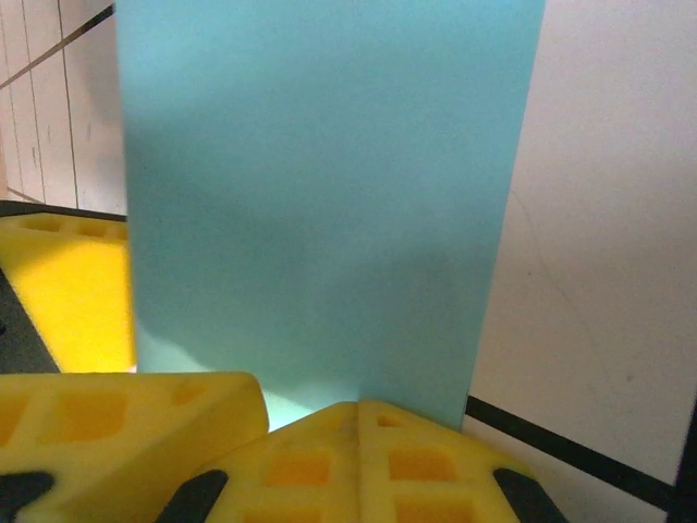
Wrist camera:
Distance of the spot at [393, 345] from the lens (inches)? A rough figure will do. Number only.
=> 3
Tell me how far into the scene the spot at [17, 120] sits, measured from the camera. I need it in inches. A rough figure will do. Number only.
=> 15
Find the distance between the spot at [95, 338] and the camera. I need it in inches. A rough figure will do. Number only.
=> 5
Which is closer to where the photo was taken from, the spot at [325, 111] or the spot at [594, 340]?
=> spot at [594, 340]
Any idea how far the spot at [404, 65] is from the spot at [594, 340] (inches)? A rough figure will do. Number only.
=> 2
What depth would a depth sensor at the camera report for the spot at [404, 65] (inches)? A rough figure will do. Number only.
=> 3
